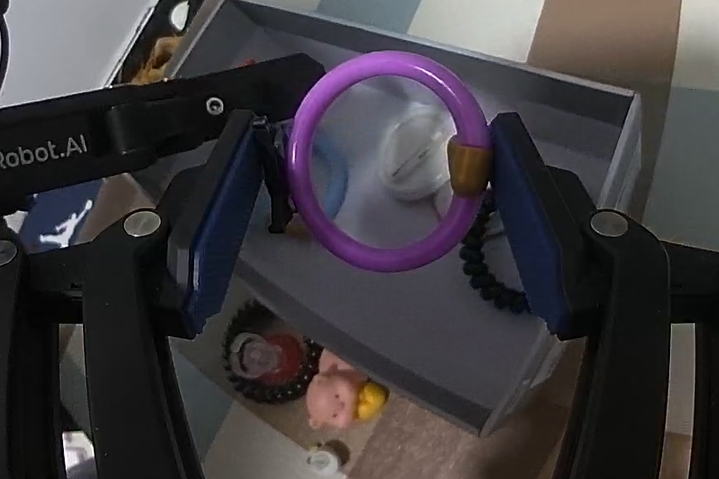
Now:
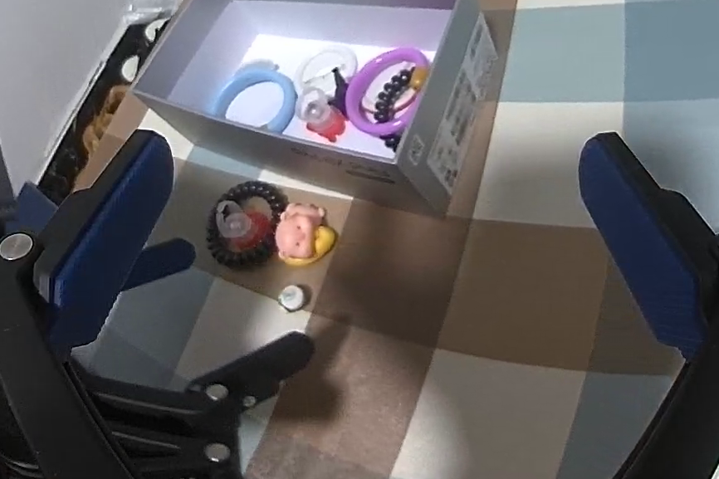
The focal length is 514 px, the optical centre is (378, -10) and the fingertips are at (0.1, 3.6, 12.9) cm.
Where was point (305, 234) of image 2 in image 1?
[345, 403]
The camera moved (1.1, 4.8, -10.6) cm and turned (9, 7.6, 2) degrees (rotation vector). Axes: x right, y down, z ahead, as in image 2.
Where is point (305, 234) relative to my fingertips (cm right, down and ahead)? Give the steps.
Same point in image 1: (345, 403)
Lens distortion: too large to triangulate
Depth: about 21.1 cm
Right of the camera: about -3.3 cm
Down from the camera: about 11.0 cm
From the fingertips = (right, down, depth) - fingertips = (-3.3, 11.0, 21.1) - (0.1, 3.6, 12.9) = (-3.4, 7.4, 8.2) cm
Between the fingers? no
